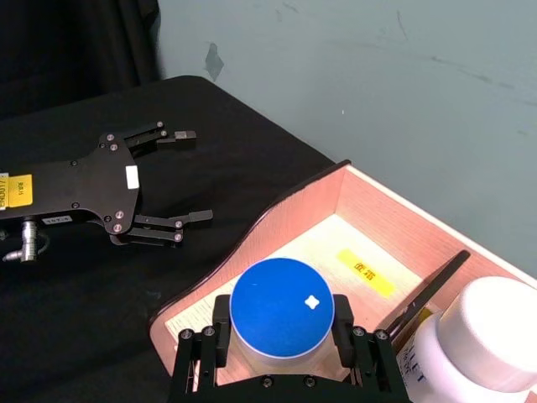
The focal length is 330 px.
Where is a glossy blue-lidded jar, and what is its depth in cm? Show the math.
Location: (282, 300)
Edges: (281, 259), (281, 364)
Span in the image = 364 - 259 = 105 px
True span ≈ 4.6 cm
Depth = focal length · true span / span in the image = 330 · 4.6 / 105 = 14.5 cm
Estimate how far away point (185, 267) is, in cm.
35.6
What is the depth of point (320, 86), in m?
0.470
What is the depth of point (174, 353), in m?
0.252
